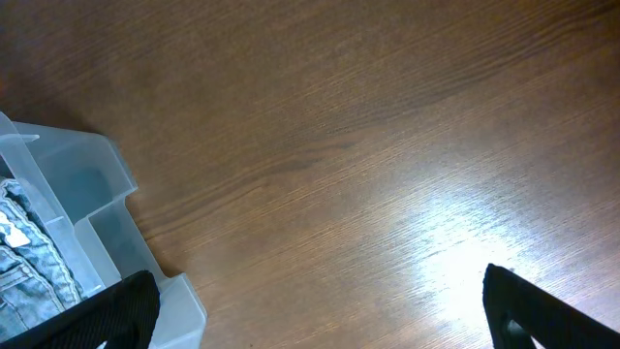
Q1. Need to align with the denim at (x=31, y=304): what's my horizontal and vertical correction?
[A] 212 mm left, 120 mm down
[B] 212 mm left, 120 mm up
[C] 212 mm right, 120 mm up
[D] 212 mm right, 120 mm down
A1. A

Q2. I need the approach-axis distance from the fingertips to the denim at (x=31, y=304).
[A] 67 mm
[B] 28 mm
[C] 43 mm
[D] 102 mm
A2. D

